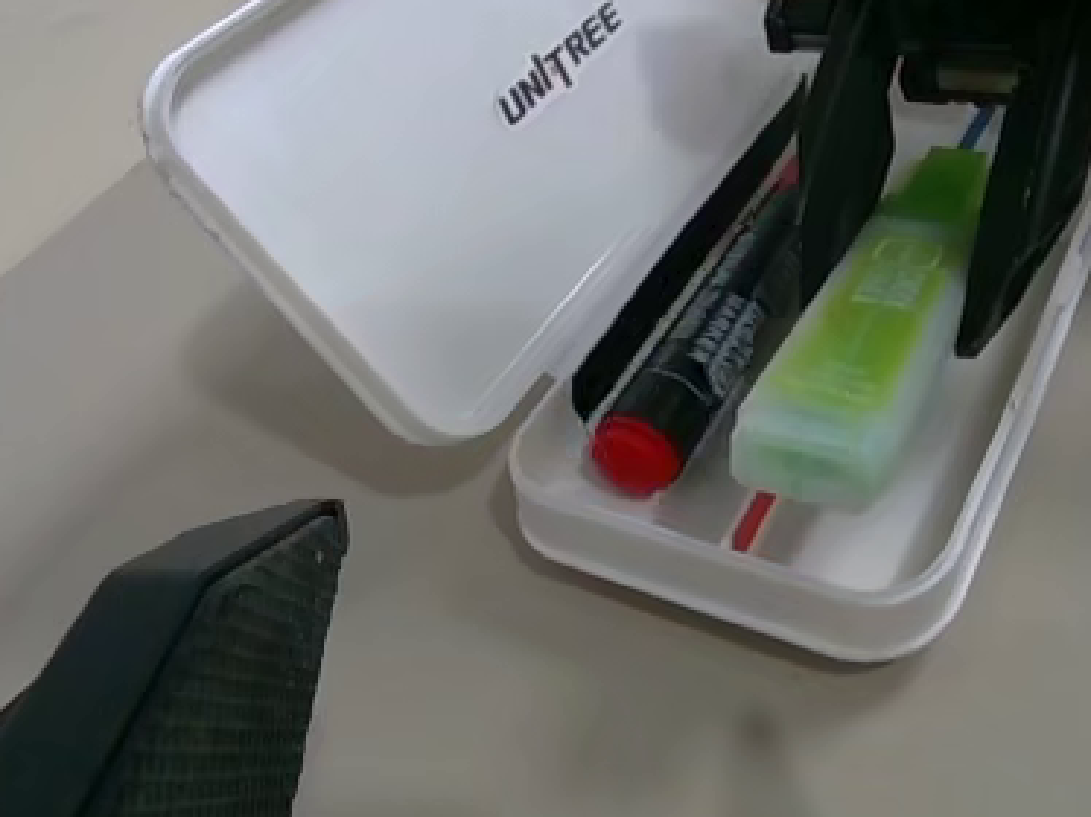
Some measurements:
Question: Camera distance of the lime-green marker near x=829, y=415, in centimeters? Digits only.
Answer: 19.5

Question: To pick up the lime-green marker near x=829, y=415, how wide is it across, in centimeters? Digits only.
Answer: 2.7

